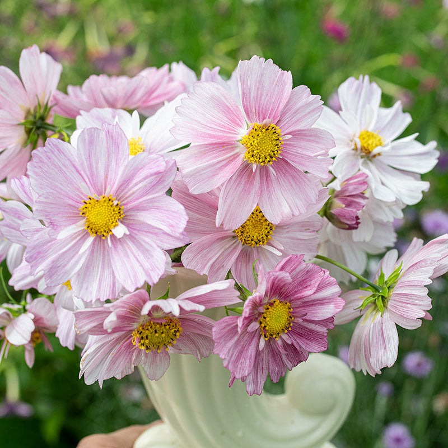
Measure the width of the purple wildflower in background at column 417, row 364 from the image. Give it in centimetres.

About 3.4 cm.

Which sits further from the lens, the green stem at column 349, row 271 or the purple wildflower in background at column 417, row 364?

The purple wildflower in background.

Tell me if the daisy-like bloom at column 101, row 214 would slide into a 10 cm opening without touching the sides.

Yep.

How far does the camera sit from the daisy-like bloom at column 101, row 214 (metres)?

About 0.334 m.

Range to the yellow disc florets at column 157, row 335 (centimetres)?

About 34.3 cm.

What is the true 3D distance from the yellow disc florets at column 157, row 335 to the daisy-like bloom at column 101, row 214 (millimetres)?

About 56 mm.

